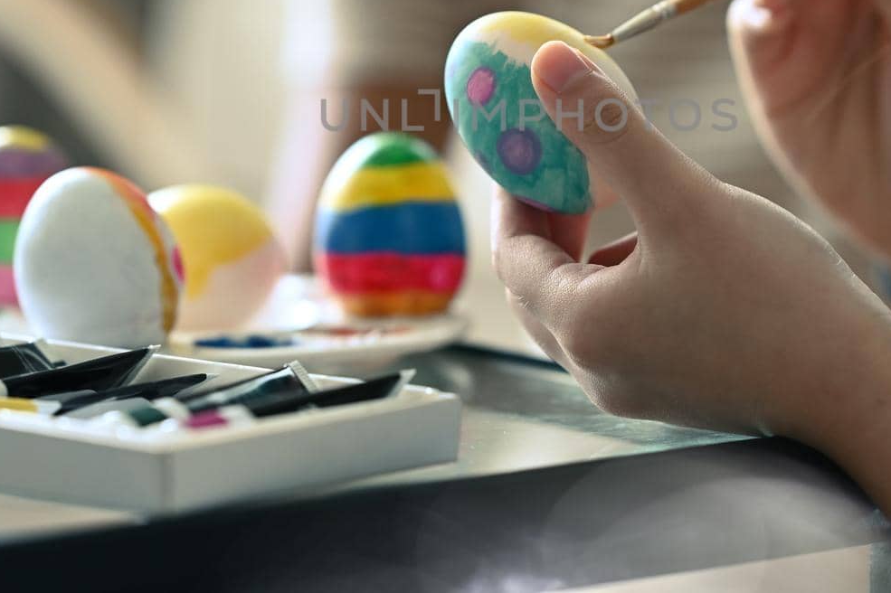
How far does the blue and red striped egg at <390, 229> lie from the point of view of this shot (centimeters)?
Roughly 73.2 centimeters.
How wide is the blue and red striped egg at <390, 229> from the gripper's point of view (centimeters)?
Roughly 4.8 centimeters.
